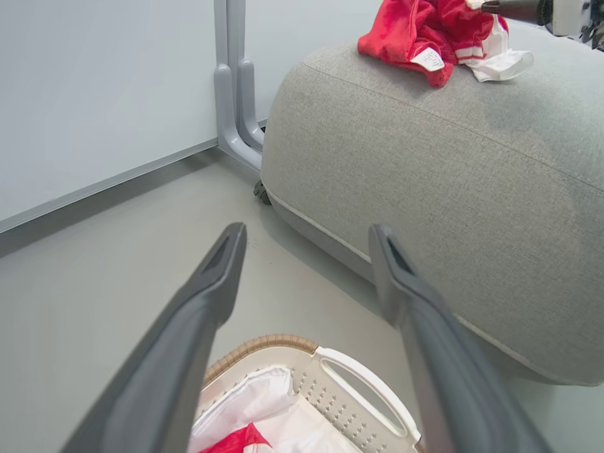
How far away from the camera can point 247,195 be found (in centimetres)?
72.5

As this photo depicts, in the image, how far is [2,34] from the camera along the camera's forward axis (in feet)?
1.21

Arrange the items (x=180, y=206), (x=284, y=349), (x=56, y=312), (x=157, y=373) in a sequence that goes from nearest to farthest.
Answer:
1. (x=157, y=373)
2. (x=284, y=349)
3. (x=56, y=312)
4. (x=180, y=206)

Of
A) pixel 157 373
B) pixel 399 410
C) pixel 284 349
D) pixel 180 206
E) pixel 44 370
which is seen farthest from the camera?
pixel 180 206

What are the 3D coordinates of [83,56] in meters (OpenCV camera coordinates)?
(-0.330, -0.257, 0.454)

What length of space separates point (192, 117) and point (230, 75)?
122mm

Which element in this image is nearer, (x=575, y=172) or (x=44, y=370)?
(x=575, y=172)

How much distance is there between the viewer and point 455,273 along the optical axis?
386 mm

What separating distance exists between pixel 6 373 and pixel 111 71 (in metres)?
0.47

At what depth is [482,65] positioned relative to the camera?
38.6 cm

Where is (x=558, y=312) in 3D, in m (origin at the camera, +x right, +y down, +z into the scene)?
(0.286, 0.095, 0.329)

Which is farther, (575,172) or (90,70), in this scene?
(90,70)

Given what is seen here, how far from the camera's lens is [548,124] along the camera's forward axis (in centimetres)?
33.2

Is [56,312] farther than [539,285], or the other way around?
[56,312]

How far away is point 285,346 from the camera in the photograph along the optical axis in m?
0.33

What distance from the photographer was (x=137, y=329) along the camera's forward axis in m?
0.46

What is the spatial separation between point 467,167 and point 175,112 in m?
0.55

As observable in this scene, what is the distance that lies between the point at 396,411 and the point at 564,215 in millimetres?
258

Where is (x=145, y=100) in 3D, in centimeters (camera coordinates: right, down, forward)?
(-28.7, -23.2, 56.3)

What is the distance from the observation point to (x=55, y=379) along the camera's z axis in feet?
1.27

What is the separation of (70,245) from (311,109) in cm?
49.3

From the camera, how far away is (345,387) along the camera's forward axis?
316mm

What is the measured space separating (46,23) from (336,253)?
53.1 centimetres
